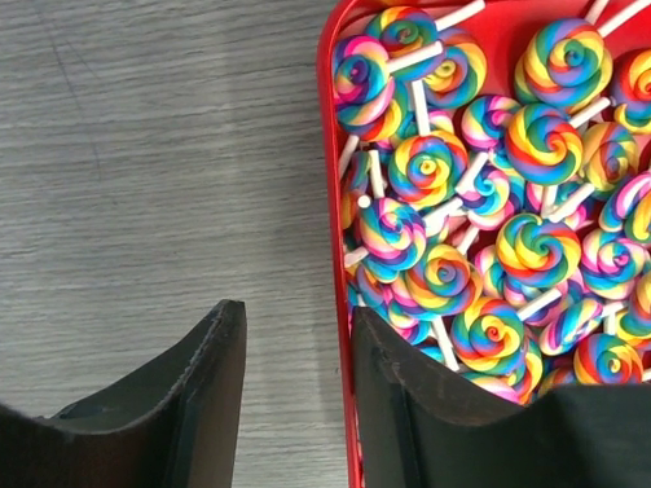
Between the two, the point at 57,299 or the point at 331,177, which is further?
the point at 57,299

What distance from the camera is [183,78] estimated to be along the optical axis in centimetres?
17.7

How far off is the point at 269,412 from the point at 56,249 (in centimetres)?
10.7

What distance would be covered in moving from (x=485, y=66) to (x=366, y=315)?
0.093 m

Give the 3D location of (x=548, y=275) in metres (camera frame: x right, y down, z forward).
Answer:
(0.074, 0.010, 0.170)

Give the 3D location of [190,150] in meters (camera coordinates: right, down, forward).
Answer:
(-0.049, -0.034, 0.183)

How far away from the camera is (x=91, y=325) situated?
0.658 feet

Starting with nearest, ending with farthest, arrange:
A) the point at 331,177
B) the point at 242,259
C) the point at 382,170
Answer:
the point at 331,177
the point at 382,170
the point at 242,259

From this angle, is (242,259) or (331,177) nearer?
(331,177)

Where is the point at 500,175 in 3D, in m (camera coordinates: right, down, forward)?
(0.058, -0.023, 0.172)

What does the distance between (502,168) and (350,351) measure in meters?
0.077

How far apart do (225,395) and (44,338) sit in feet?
0.426

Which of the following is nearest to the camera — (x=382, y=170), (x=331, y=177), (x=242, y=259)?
(x=331, y=177)

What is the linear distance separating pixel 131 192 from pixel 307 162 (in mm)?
67

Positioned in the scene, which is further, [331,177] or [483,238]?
[483,238]

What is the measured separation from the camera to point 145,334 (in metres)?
0.201

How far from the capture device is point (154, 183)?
0.611ft

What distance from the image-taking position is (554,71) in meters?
0.160

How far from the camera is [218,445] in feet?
0.329

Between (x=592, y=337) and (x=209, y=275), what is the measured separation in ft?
0.463

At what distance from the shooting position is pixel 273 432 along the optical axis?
0.695ft

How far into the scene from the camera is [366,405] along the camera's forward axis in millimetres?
110

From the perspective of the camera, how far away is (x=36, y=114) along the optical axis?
0.180 metres
